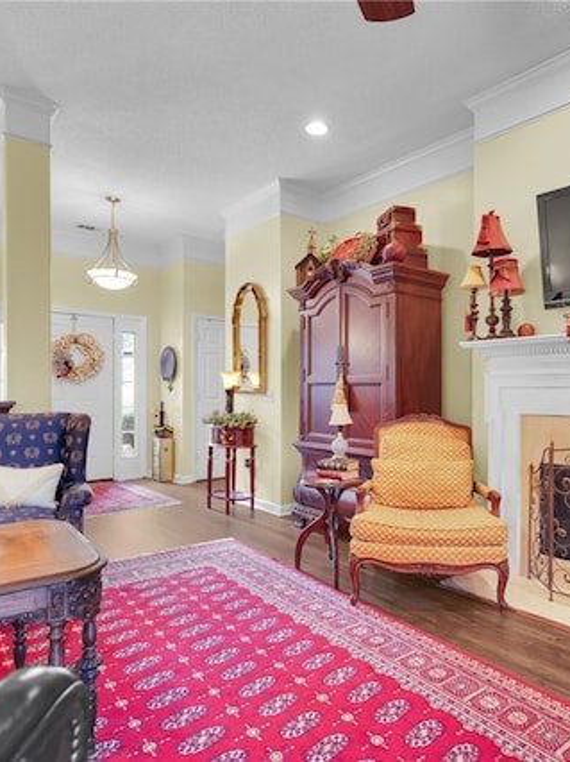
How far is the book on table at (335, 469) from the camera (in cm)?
344.0
